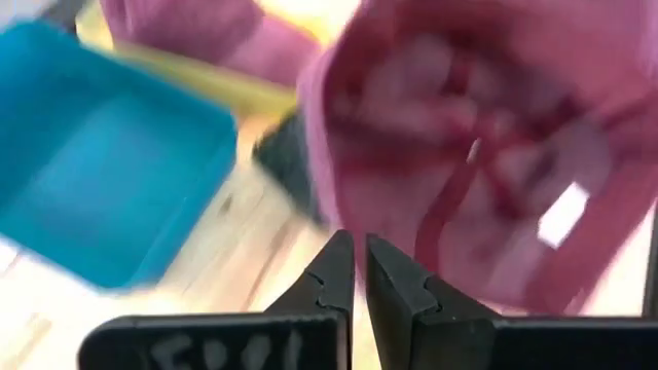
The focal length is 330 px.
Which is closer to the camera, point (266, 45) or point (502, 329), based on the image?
point (502, 329)

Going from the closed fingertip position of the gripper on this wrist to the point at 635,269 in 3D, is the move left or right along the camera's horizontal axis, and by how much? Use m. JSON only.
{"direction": "right", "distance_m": 0.326}

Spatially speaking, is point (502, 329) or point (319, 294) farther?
point (319, 294)

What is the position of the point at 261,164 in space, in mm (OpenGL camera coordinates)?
(-75, 25, -357)

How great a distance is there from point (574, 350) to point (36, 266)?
40.6cm

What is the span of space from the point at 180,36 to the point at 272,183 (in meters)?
0.171

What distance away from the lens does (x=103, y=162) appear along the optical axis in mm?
344

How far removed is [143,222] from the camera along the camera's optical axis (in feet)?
1.076

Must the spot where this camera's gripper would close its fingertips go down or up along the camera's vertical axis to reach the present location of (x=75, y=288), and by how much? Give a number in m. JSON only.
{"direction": "down", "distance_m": 0.073}

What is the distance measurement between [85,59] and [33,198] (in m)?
0.151

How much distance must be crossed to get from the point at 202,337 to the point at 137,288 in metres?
0.295

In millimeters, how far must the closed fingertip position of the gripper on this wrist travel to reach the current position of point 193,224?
261

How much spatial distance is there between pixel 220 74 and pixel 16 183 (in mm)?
229

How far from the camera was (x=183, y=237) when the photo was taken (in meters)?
0.314

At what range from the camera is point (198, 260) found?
1.054 feet

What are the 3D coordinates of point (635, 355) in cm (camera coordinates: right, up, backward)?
(3.4, -1.9, -3.7)

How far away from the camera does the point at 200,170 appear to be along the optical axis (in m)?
0.352

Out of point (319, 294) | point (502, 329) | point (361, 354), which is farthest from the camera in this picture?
point (361, 354)

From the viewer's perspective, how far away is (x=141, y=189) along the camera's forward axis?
33.9 cm

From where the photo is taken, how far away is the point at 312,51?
36.7cm

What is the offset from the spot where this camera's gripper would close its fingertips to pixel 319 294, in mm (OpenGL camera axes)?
(-13, -2, 45)

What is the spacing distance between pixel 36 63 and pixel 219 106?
0.219 meters

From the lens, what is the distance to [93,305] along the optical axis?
0.298 metres

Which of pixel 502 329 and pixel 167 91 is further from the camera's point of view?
pixel 167 91

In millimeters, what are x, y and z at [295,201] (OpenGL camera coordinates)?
(-38, -15, -349)

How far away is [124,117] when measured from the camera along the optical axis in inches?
14.32

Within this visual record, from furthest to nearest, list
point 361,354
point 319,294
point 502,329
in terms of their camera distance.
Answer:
point 361,354 → point 319,294 → point 502,329
